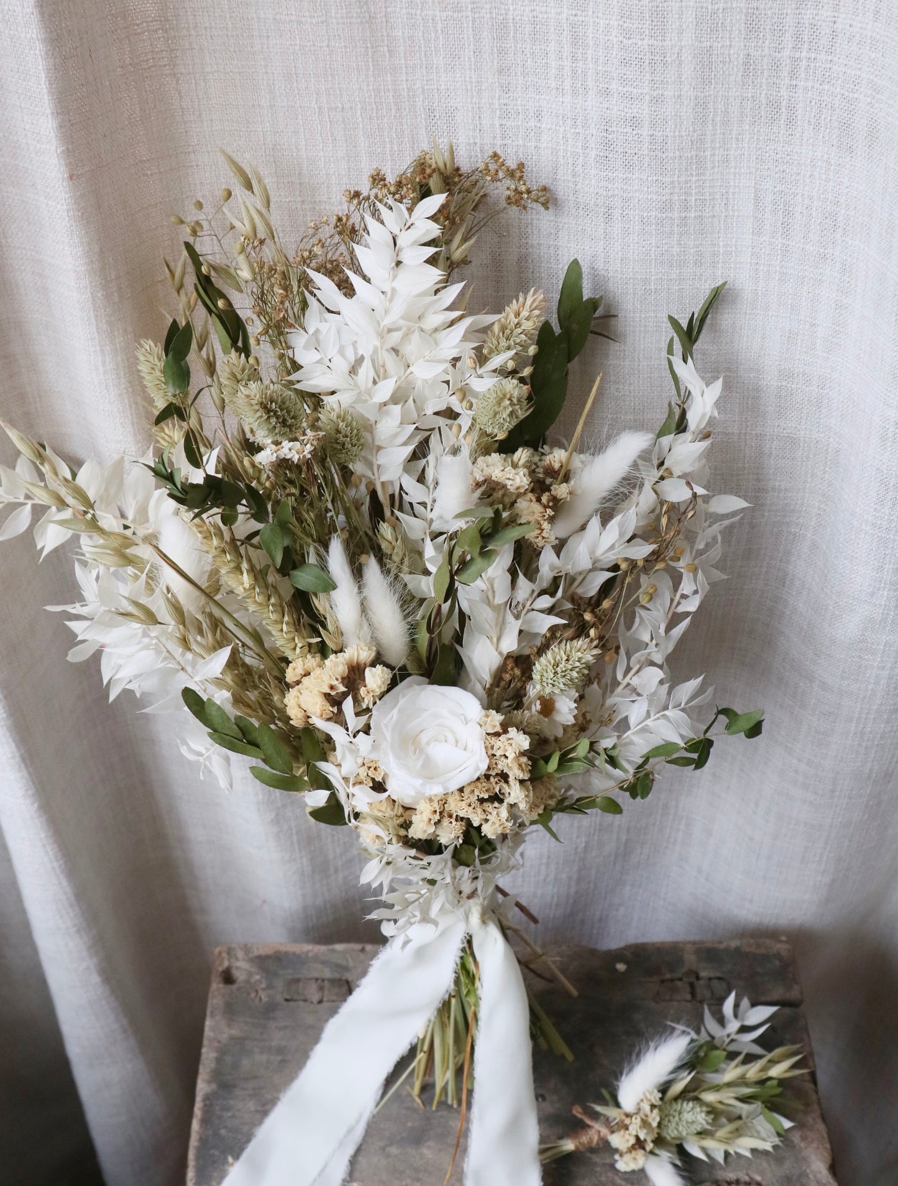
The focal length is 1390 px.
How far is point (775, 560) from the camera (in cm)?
82.6
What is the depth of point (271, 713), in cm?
70.6
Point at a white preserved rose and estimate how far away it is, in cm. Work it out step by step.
Location: (428, 740)
Edges: (427, 682), (427, 797)
Size in pixels = 797 - 682 = 115 px
Real size ~ 5.4 cm
Depth = focal length * real size / size in pixels = 1390 * 5.4 / 115 = 65.3 cm
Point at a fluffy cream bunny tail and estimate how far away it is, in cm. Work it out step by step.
Location: (385, 616)
Edges: (371, 558), (398, 665)
Size in pixels = sqrt((398 - 371)**2 + (665 - 558)**2) = 110 px
Real size ~ 5.3 cm
Depth = focal length * real size / size in pixels = 1390 * 5.3 / 110 = 67.0 cm
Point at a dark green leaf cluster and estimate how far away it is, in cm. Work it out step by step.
Location: (642, 770)
Edges: (540, 815), (763, 722)
Size in pixels = sqrt((763 - 540)**2 + (815 - 722)**2) = 242 px
Real size ~ 12.2 cm
Depth = focal length * real size / size in pixels = 1390 * 12.2 / 242 = 70.1 cm
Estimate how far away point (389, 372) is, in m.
0.657
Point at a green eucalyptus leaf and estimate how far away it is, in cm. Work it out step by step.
Location: (544, 388)
Edges: (529, 443), (560, 330)
Size in pixels = sqrt((560 - 529)**2 + (443 - 330)**2) = 117 px
Real size ~ 6.0 cm
Depth = focal length * real size / size in pixels = 1390 * 6.0 / 117 = 71.3 cm
